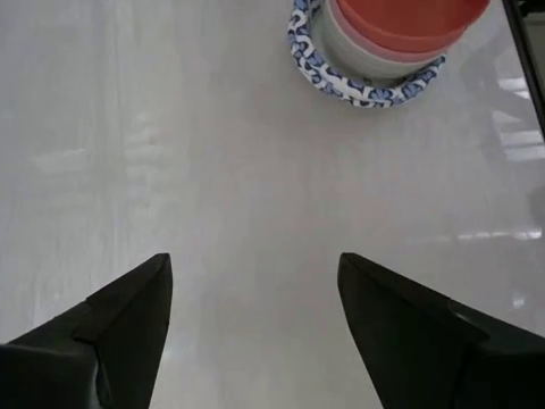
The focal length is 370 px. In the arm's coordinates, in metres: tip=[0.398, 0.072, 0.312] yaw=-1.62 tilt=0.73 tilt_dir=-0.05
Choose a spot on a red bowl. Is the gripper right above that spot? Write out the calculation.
Red bowl: pixel (411, 26)
Going straight down, the gripper lands at: (233, 332)
Gap right in the picture ≈ 0.173 m
Gap up in the picture ≈ 0.271 m
Picture right, in the arm's axes = (cos(yaw), sin(yaw)) = (cos(-1.62), sin(-1.62)) = (-0.049, -0.999)
Picture up, in the arm's axes = (-sin(yaw), cos(yaw)) = (0.999, -0.049)
Move = gap right · picture right + gap up · picture up = 0.173 · (-0.049, -0.999) + 0.271 · (0.999, -0.049) = (0.262, -0.186) m
Goal = tip + move = (0.398, 0.072) + (0.262, -0.186) = (0.660, -0.114) m
Length of the move = √(0.262² + (-0.186)²) = 0.321 m
Lined up (within 0.02 m)? 0.321 ≥ 0.02, so no
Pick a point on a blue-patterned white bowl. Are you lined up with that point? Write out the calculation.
Blue-patterned white bowl: pixel (366, 96)
Going straight down, the gripper lands at: (233, 332)
Gap right in the picture ≈ 0.146 m
Gap up in the picture ≈ 0.240 m
Picture right, in the arm's axes = (cos(yaw), sin(yaw)) = (cos(-1.62), sin(-1.62)) = (-0.049, -0.999)
Picture up, in the arm's axes = (-sin(yaw), cos(yaw)) = (0.999, -0.049)
Move = gap right · picture right + gap up · picture up = 0.146 · (-0.049, -0.999) + 0.240 · (0.999, -0.049) = (0.233, -0.158) m
Goal = tip + move = (0.398, 0.072) + (0.233, -0.158) = (0.631, -0.086) m
Length of the move = √(0.233² + (-0.158)²) = 0.282 m
Lined up (within 0.02 m)? 0.282 ≥ 0.02, so no
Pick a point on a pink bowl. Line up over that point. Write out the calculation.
Pink bowl: pixel (395, 56)
Going straight down, the gripper lands at: (233, 332)
Gap right in the picture ≈ 0.165 m
Gap up in the picture ≈ 0.256 m
Picture right, in the arm's axes = (cos(yaw), sin(yaw)) = (cos(-1.62), sin(-1.62)) = (-0.049, -0.999)
Picture up, in the arm's axes = (-sin(yaw), cos(yaw)) = (0.999, -0.049)
Move = gap right · picture right + gap up · picture up = 0.165 · (-0.049, -0.999) + 0.256 · (0.999, -0.049) = (0.248, -0.177) m
Goal = tip + move = (0.398, 0.072) + (0.248, -0.177) = (0.646, -0.105) m
Length of the move = √(0.248² + (-0.177)²) = 0.305 m
Already lined up (within 0.02 m)? 0.305 ≥ 0.02, so no
